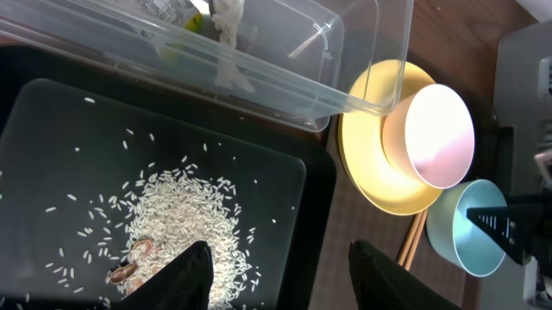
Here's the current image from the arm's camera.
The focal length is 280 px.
Left or right of the claw is the black tray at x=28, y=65?
[A] right [B] left
B
If the hand keeps moving straight where it points, how far until the fingertips are level with the black tray?
[A] 0.075 metres [B] 0.127 metres
B
Where does the black tray lie vertically with respect to the gripper's line of approach, according to the wrist camera?
[A] 0.044 metres up [B] 0.044 metres down
A
